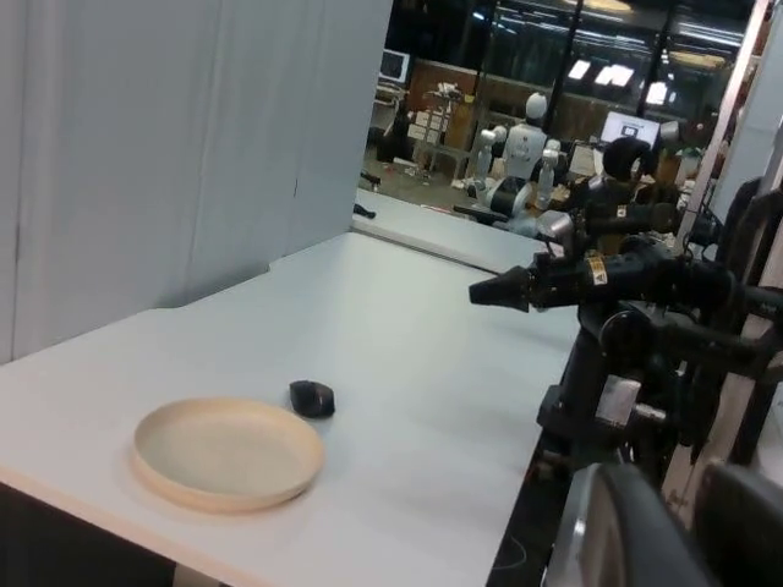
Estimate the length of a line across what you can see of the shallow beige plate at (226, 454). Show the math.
Physical span ≈ 20.6 cm
Edges: (131, 455), (324, 455)
Span in the image = 324 − 131 = 193 px
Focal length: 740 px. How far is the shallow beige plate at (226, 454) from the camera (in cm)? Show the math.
Distance = focal length × physical span ÷ span in the image = 740 × 20.6 ÷ 193 = 79.0 cm
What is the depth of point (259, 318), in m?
1.243
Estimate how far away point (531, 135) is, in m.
3.957
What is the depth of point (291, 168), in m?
1.515
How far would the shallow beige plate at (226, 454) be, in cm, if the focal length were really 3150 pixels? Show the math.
Distance = focal length × physical span ÷ span in the image = 3150 × 20.6 ÷ 193 = 336.2 cm
